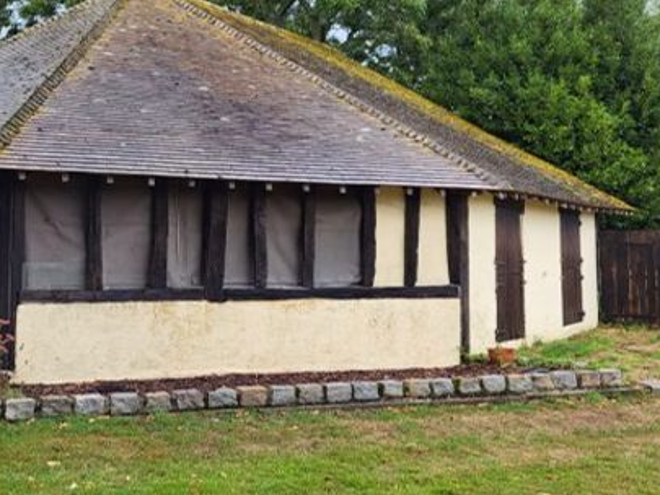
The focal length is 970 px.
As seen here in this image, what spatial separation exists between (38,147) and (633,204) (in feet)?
48.6

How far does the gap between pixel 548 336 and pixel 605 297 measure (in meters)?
3.99

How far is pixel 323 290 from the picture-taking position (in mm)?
11399

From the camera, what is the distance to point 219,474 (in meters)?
6.67

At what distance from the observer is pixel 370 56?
81.6 feet

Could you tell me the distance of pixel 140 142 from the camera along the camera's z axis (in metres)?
10.2

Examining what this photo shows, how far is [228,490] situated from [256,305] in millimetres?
4821

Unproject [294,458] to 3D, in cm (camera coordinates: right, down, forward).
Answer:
(-27, 157, 729)

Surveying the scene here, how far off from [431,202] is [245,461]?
6218mm

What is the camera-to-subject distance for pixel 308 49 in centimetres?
1893

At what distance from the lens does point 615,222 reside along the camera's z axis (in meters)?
21.4

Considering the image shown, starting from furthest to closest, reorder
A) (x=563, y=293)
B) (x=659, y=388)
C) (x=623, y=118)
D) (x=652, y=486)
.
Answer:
1. (x=623, y=118)
2. (x=563, y=293)
3. (x=659, y=388)
4. (x=652, y=486)

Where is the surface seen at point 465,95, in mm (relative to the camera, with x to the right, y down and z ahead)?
(2989, -3405, 22190)

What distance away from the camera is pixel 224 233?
35.0ft

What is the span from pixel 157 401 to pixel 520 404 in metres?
3.80

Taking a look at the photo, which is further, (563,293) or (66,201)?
(563,293)

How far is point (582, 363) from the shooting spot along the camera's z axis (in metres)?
13.0

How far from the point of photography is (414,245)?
12.2m

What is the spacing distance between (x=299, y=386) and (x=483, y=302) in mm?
4610

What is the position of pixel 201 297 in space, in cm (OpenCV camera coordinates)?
(-141, 55, 1059)

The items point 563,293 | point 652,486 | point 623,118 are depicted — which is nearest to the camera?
point 652,486

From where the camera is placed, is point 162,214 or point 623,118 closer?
point 162,214

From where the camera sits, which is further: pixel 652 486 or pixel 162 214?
pixel 162 214
